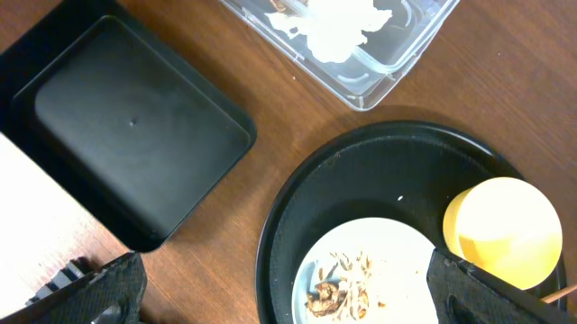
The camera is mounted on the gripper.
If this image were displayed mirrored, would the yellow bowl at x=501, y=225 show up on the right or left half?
left
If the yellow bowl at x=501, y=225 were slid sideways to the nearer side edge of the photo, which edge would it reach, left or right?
right
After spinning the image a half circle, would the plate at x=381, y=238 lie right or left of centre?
left
